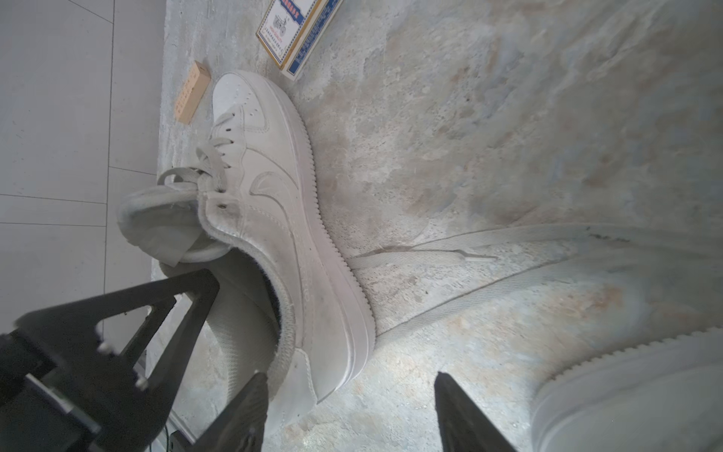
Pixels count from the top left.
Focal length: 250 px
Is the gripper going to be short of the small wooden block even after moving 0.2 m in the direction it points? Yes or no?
Yes.
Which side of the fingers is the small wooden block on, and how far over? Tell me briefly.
Should be 0.216 m to the left.
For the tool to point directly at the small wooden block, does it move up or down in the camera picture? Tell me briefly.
I'd say up.
